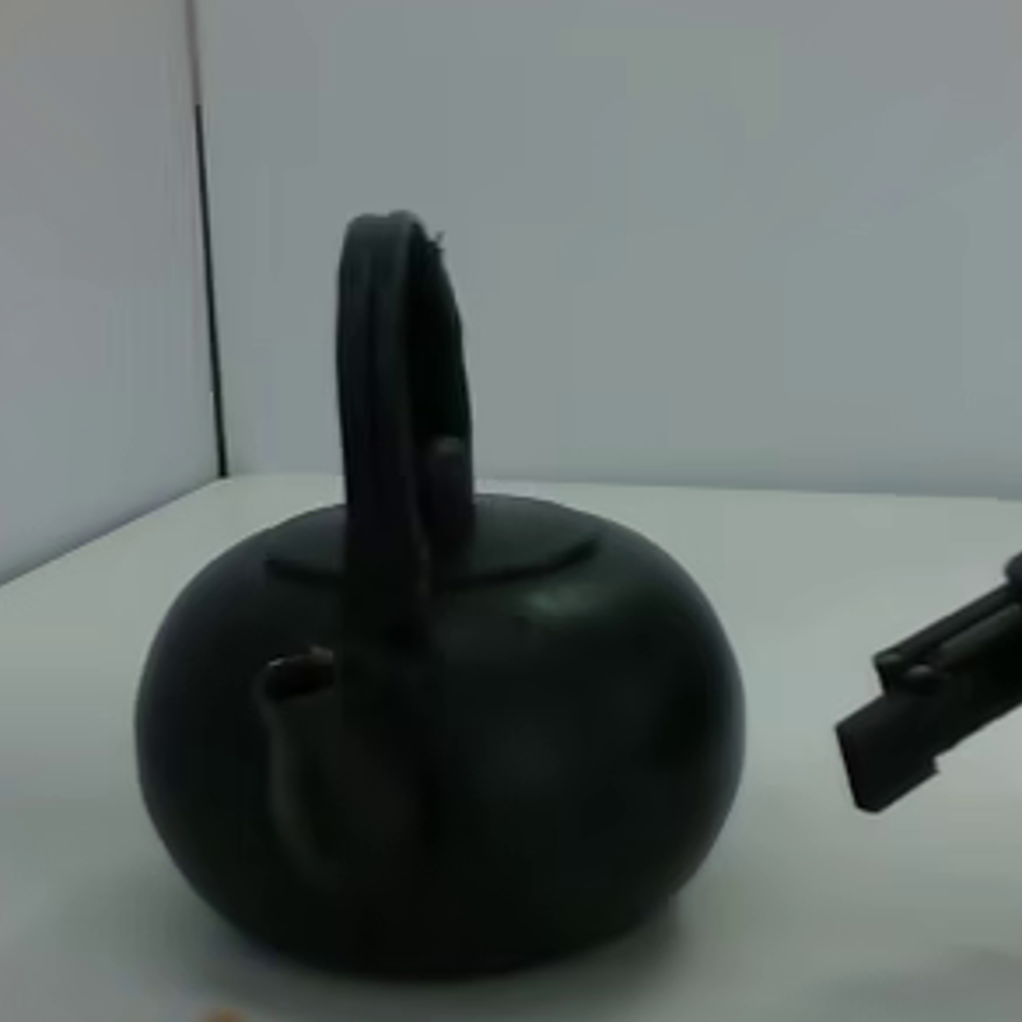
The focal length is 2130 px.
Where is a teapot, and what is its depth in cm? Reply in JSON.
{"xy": [446, 715], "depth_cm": 41.7}
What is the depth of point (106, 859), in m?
0.537
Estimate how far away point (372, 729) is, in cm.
40.1
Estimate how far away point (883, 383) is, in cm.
84.3
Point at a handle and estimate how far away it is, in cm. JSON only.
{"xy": [400, 355], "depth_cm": 42.1}
